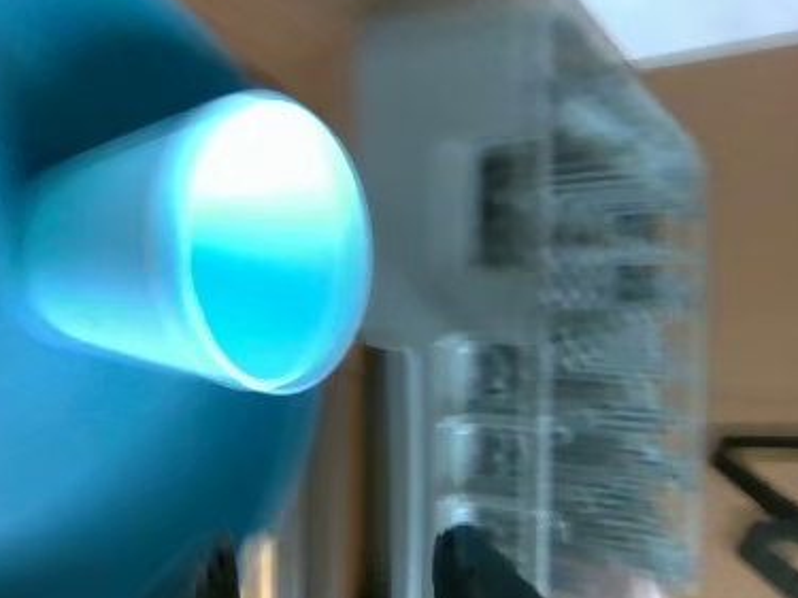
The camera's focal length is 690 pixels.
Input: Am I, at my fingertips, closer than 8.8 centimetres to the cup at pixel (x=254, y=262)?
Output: no
